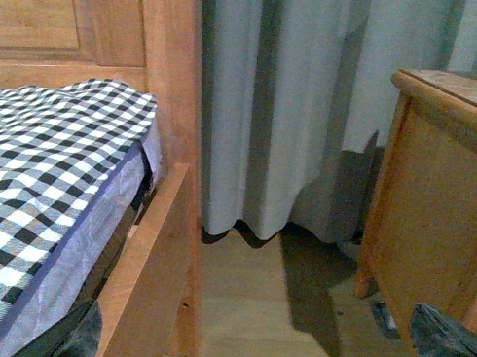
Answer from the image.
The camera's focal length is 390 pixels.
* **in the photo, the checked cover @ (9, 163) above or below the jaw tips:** above
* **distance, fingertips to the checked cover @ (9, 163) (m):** 0.246
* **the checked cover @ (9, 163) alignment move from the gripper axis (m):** left by 0.158; down by 0.024
